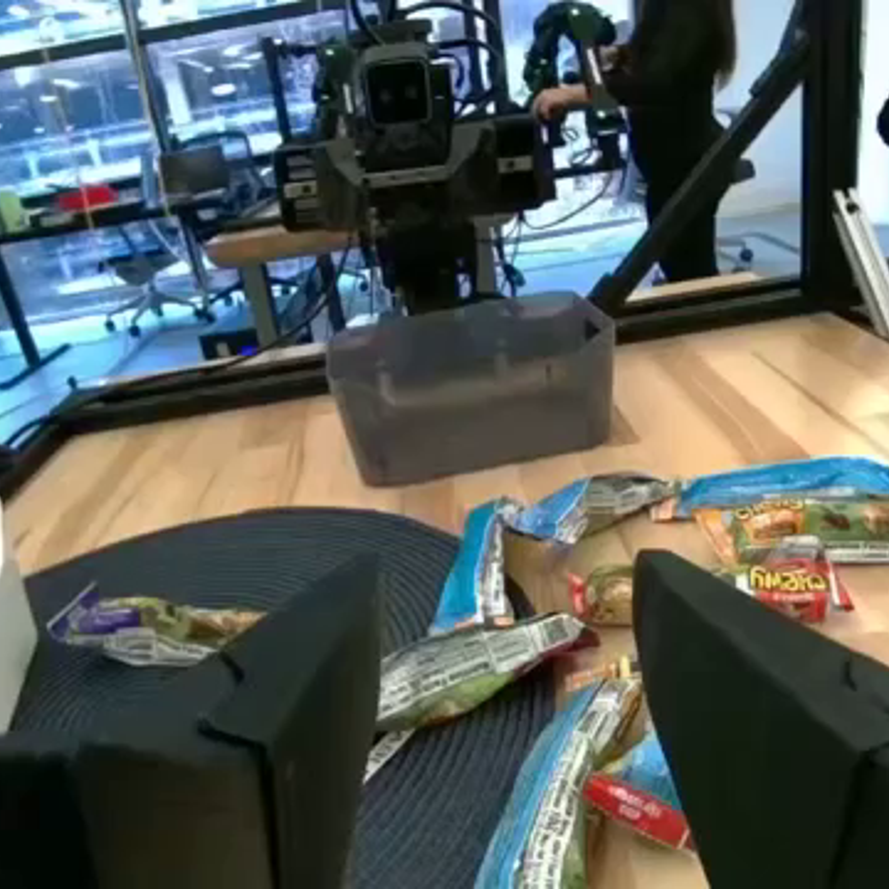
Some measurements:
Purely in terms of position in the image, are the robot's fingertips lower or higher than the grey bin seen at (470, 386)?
lower
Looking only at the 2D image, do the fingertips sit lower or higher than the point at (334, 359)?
lower
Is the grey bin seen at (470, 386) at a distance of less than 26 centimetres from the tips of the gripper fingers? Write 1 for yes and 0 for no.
0
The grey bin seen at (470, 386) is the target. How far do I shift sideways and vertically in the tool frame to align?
right by 0.9 centimetres; down by 8.5 centimetres
